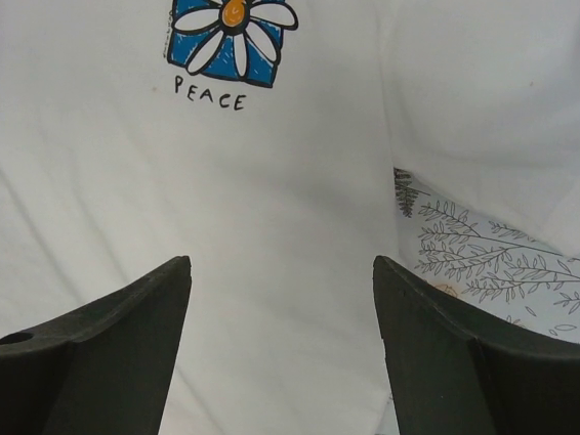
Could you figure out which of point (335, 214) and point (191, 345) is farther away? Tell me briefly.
I think point (191, 345).
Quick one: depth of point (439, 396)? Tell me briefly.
Depth: 0.087 m.
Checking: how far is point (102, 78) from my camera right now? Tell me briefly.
Point (102, 78) sits about 0.259 m away.
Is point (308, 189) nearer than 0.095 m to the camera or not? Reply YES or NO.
NO
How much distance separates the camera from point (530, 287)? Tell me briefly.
Its depth is about 0.212 m.
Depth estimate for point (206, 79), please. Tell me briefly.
Maybe 0.237 m.
